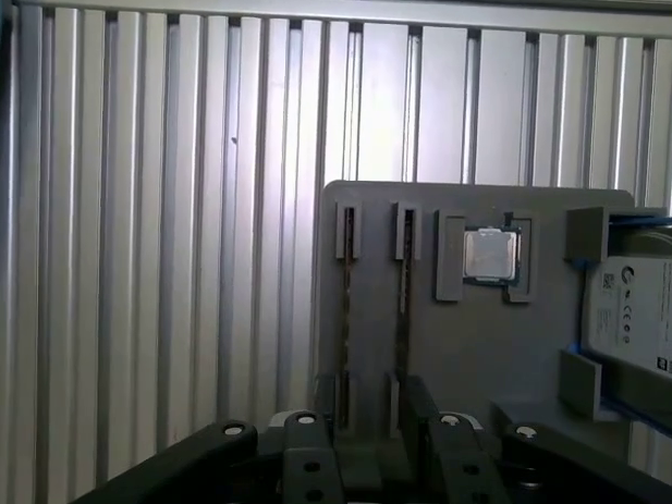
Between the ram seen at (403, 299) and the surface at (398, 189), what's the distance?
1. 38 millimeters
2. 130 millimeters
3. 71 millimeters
3

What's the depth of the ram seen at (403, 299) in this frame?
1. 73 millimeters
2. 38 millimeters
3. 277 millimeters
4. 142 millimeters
3

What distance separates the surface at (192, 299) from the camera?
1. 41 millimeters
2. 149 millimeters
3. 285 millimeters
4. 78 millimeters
3

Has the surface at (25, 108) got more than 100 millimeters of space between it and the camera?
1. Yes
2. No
1

